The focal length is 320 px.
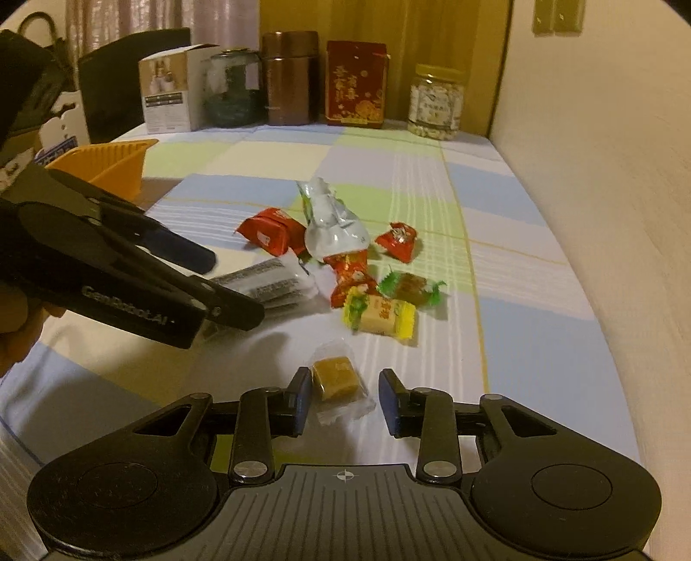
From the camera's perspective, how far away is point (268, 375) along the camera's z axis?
0.17 meters

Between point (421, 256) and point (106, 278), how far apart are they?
229 mm

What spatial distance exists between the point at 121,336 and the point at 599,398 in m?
0.33

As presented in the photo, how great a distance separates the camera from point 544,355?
0.623 feet

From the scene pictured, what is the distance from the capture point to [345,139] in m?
0.49

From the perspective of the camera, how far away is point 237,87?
19.74 inches

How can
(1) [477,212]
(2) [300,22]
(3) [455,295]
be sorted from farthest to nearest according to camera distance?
(2) [300,22] → (1) [477,212] → (3) [455,295]

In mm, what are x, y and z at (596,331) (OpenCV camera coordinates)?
(210, 27, 206)

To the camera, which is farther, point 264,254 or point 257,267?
point 264,254

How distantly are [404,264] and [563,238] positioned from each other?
0.670 ft

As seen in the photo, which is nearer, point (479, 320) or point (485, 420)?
point (485, 420)

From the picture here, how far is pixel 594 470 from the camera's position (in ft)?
0.15

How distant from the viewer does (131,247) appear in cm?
11.4

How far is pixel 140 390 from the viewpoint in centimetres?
15.9

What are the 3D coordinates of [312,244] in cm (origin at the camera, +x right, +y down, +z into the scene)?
(-2.3, -4.1, 24.1)

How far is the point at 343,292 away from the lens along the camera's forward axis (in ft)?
0.70

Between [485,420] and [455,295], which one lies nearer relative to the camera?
[485,420]

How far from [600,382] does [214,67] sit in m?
0.74

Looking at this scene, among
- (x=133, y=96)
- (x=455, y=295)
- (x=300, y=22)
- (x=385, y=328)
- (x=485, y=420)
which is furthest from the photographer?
(x=133, y=96)

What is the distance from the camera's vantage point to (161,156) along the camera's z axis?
17.76 inches

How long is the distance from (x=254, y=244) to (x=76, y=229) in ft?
0.56

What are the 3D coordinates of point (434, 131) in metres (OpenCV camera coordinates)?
(0.165, -0.302, 0.510)

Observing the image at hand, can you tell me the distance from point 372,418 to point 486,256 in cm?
18.5
